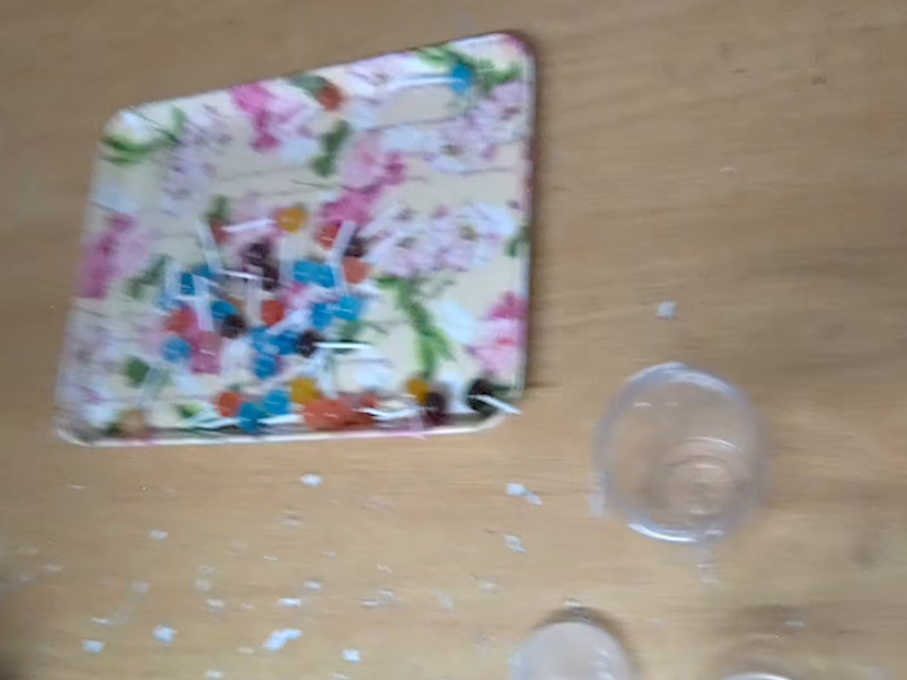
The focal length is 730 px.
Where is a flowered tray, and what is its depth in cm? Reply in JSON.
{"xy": [307, 222], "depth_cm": 43.5}
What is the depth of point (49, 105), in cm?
53.6
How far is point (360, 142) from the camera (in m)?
0.436
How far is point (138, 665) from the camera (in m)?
0.416
